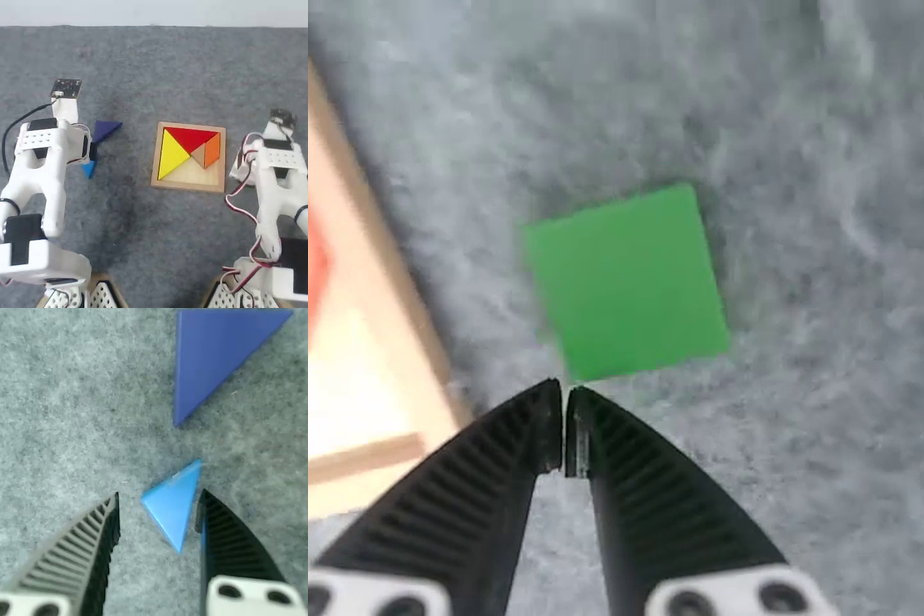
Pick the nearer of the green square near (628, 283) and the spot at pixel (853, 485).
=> It's the green square near (628, 283).
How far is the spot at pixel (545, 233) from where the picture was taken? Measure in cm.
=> That's 11.5 centimetres.
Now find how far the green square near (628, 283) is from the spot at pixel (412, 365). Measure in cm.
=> Straight line: 5.2 centimetres.
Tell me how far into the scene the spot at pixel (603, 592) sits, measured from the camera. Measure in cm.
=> It's 15.9 centimetres away.
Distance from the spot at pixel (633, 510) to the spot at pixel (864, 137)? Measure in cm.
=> The distance is about 8.3 centimetres.
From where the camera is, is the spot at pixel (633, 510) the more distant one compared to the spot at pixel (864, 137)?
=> no
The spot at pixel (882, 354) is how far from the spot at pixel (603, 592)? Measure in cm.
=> Close to 9.6 centimetres.
